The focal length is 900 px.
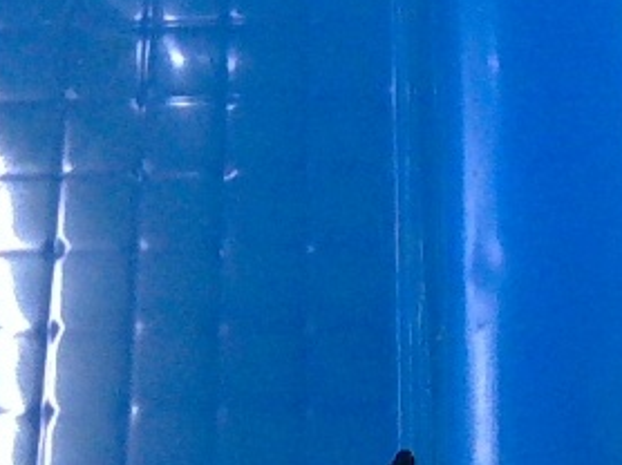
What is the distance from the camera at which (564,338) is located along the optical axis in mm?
66

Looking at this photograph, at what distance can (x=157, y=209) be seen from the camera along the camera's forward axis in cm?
24.0

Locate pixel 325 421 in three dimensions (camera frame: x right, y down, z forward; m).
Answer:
(0.004, 0.046, 0.219)

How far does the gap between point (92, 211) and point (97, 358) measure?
39 mm

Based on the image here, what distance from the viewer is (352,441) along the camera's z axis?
0.217 m

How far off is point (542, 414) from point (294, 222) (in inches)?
6.76

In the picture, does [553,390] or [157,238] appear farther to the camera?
[157,238]

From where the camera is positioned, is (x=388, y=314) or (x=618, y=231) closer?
(x=618, y=231)

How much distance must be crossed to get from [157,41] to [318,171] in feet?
0.192

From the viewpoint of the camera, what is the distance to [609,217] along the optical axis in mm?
67

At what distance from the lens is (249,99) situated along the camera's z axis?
0.245m

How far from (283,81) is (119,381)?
0.292ft

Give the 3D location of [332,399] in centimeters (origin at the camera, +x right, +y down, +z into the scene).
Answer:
(0.6, 4.1, 22.1)

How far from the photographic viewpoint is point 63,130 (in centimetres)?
24.9

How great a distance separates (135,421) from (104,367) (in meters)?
0.016

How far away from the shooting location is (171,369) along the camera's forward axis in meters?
0.227

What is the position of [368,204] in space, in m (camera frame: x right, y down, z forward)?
(0.015, -0.007, 0.234)

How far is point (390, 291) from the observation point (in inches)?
8.95

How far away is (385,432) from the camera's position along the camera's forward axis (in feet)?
0.712

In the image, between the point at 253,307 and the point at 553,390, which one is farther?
the point at 253,307

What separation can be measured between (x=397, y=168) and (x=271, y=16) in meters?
0.056
